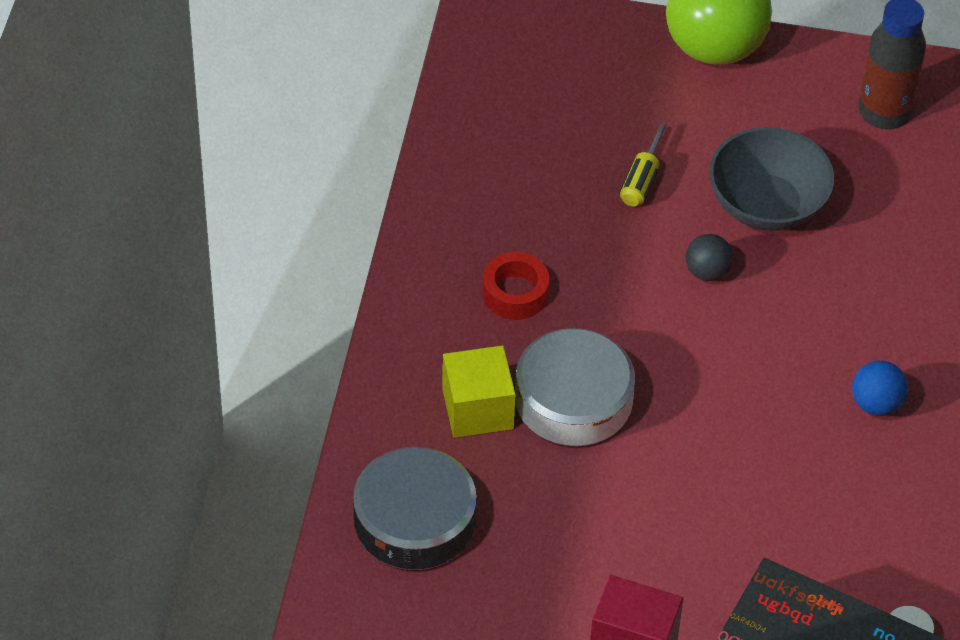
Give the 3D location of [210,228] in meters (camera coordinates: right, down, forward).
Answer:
(-0.284, -0.097, 3.187)

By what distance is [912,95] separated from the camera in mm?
2318

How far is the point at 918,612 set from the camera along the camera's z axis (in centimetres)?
205.5

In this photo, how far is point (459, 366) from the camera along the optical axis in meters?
2.138

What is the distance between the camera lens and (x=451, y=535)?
2065 millimetres

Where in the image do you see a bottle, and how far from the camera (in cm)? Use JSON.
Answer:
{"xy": [893, 66], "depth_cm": 228.3}

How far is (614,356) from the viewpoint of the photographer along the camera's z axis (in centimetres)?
215.7

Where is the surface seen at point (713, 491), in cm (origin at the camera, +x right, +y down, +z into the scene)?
(16.5, 12.1, 213.1)

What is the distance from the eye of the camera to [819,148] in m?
2.282

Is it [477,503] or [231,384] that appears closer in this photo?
[477,503]

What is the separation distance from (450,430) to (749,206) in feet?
1.005

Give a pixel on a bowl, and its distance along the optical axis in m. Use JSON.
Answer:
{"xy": [771, 178], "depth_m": 2.302}

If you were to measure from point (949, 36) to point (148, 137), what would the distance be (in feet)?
4.023

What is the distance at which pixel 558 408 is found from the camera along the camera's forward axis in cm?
212.8

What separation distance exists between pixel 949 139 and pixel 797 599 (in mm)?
484

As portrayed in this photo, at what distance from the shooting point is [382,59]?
131.41 inches

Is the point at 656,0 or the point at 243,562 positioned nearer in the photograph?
the point at 243,562

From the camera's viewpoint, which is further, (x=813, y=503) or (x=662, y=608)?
(x=813, y=503)

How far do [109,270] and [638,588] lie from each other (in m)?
0.695
